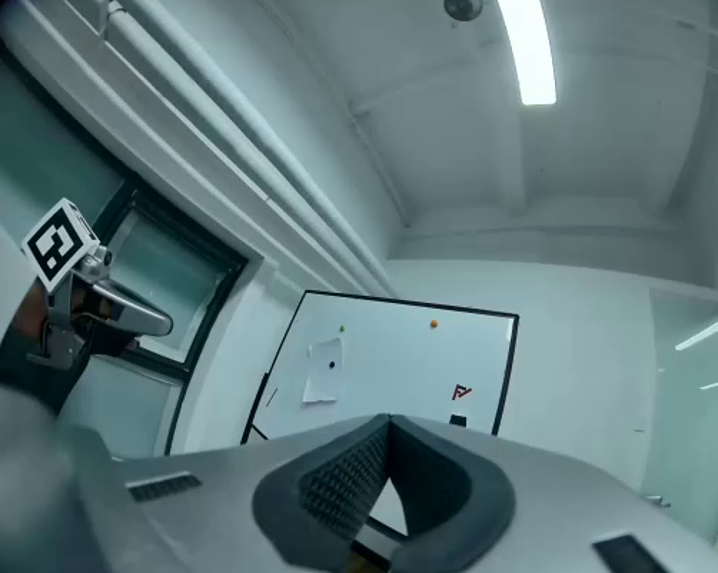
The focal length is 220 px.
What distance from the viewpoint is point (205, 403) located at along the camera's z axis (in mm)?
1058

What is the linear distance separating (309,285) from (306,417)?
1.030 m

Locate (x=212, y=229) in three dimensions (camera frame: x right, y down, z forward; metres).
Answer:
(-0.956, -0.380, 1.290)

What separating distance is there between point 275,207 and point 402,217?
163.7cm

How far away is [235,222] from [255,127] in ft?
2.098

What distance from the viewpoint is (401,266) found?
2139 millimetres

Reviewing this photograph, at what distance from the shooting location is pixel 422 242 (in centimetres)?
231.3

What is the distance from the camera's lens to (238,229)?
1.274 metres

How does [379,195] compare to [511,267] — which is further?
[379,195]

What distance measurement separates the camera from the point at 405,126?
67.67 inches

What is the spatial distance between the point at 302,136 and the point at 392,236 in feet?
4.485

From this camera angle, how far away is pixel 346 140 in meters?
1.812

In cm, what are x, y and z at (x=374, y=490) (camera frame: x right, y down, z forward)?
(0.4, 9.7, 7.8)

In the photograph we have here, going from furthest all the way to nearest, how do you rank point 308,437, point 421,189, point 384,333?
1. point 421,189
2. point 384,333
3. point 308,437

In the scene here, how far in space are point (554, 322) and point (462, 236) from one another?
1.255 meters

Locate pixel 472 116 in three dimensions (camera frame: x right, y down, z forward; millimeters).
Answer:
(877, -1431, 1394)

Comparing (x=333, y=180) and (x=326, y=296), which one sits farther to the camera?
(x=333, y=180)

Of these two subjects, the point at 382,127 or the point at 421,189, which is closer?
the point at 382,127

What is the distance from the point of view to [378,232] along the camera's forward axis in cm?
223.5

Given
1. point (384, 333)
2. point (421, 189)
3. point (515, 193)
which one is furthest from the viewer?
point (421, 189)

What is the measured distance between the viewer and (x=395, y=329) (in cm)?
92.0

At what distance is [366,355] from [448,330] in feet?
1.222

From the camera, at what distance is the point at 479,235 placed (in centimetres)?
196.1
